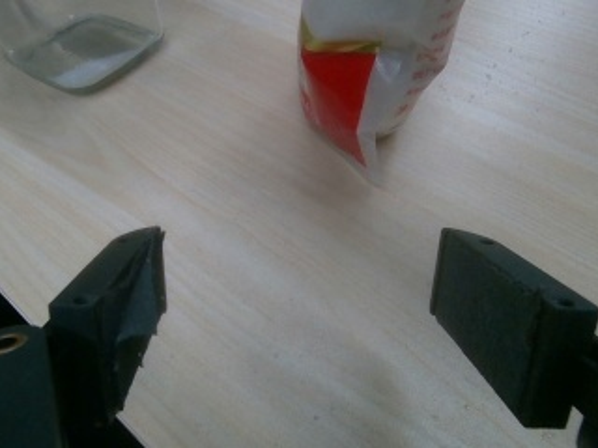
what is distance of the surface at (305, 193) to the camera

Roughly 6.8 in.

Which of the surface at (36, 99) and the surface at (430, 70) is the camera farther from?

The surface at (36, 99).

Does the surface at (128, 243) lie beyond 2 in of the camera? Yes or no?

Yes.

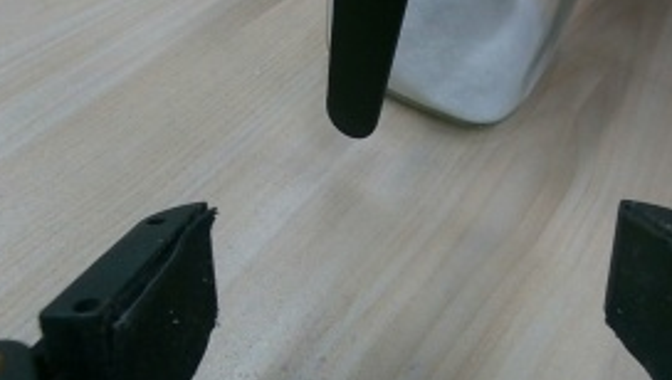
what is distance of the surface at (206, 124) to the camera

Roughly 7.0 in.

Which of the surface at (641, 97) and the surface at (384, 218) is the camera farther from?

The surface at (641, 97).

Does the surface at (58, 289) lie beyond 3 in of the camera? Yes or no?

Yes.

